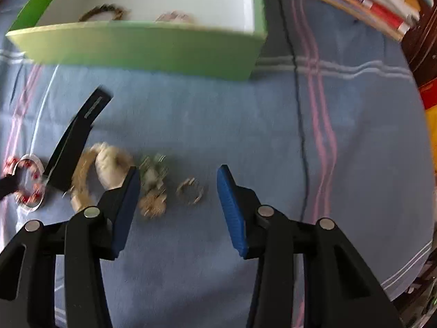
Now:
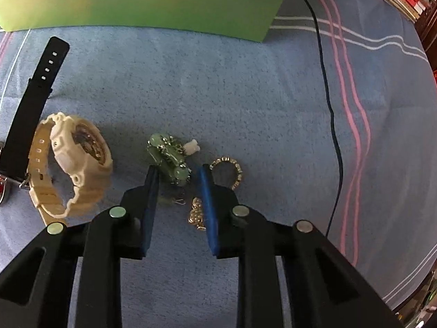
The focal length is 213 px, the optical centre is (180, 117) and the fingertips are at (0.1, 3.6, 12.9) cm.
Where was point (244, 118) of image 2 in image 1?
[230, 144]
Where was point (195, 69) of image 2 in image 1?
[193, 107]
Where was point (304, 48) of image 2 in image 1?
[282, 84]
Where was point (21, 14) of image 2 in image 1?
[51, 53]
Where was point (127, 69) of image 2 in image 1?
[143, 106]
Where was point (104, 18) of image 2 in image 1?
[121, 64]
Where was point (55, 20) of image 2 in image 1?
[80, 60]
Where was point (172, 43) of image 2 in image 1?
[175, 86]
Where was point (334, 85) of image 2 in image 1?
[307, 114]
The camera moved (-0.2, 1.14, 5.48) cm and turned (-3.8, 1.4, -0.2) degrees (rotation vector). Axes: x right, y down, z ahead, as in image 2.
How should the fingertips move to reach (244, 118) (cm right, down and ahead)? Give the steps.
In image 1: (230, 144)
Lens distortion: small
Without the rotation = (230, 144) rotated by (3.8, -1.4, 0.2) degrees = (224, 130)
Disparity in x = 224 - 244 = -20 px
Pixels from centre = 224 - 180 = 44 px
Depth = (focal length * move right - pixels from centre * move ahead) / disparity = (213 * (-0.2) - 44 * 5.48) / (-20) = (-42.6 - 241.12) / (-20) = -283.72 / (-20) = 14.2 cm
Right of the camera = (x - centre x) * depth / focal length = (244 - 180) * 14.2 / 213 = 4.3 cm
Down from the camera = (y - centre y) * depth / focal length = (118 - 117) * 14.2 / 213 = 0.1 cm
From the fingertips = (right, down, depth) - fingertips = (4.3, 0.1, 14.2) - (0.1, 3.6, 12.9) = (4.2, -3.5, 1.3) cm
Between the fingers? no
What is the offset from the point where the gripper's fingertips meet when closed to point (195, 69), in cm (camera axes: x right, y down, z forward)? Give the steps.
In image 1: (193, 107)
Lens distortion: small
Without the rotation = (193, 107) rotated by (3.8, -1.4, 0.2) degrees = (188, 93)
Disparity in y = 93 - 69 = 24 px
Pixels from centre = 93 - 117 = -24 px
Depth = (focal length * move down - pixels from centre * move ahead) / disparity = (213 * 1.14 - (-24) * 5.48) / 24 = (242.82 - (-131.52)) / 24 = 374.34 / 24 = 15.6 cm
Right of the camera = (x - centre x) * depth / focal length = (195 - 180) * 15.6 / 213 = 1.1 cm
Down from the camera = (y - centre y) * depth / focal length = (69 - 117) * 15.6 / 213 = -3.5 cm
From the fingertips = (right, down, depth) - fingertips = (1.1, -3.5, 15.6) - (0.1, 3.6, 12.9) = (1.0, -7.1, 2.7) cm
Between the fingers? no
